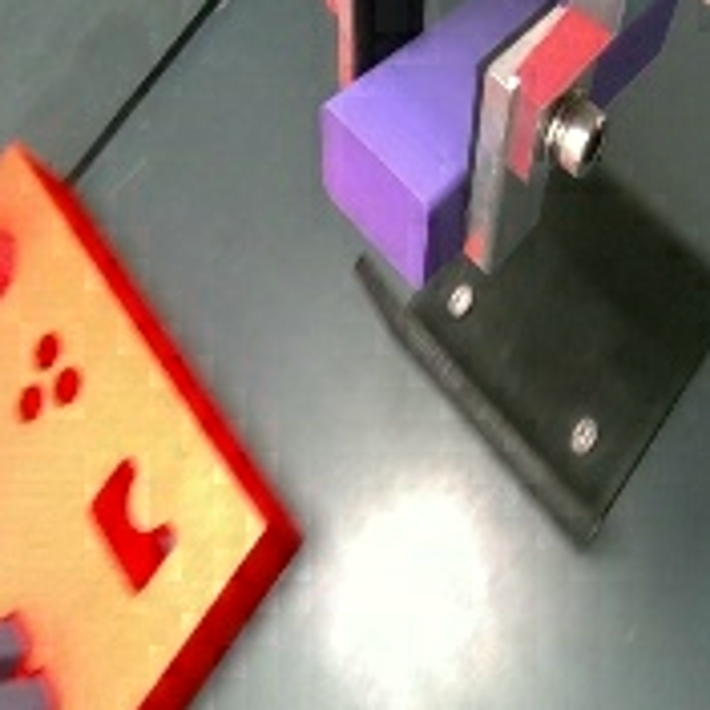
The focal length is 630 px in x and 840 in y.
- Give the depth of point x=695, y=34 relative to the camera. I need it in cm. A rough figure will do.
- ~31 cm
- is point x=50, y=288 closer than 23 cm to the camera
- no
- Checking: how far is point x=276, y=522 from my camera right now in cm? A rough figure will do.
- ~29 cm
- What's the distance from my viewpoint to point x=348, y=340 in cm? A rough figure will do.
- ~33 cm
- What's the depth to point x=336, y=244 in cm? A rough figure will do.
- ~35 cm
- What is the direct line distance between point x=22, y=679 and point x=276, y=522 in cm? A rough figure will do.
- ~12 cm
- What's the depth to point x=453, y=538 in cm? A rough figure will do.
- ~30 cm
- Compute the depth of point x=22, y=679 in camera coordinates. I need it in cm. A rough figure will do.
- ~29 cm
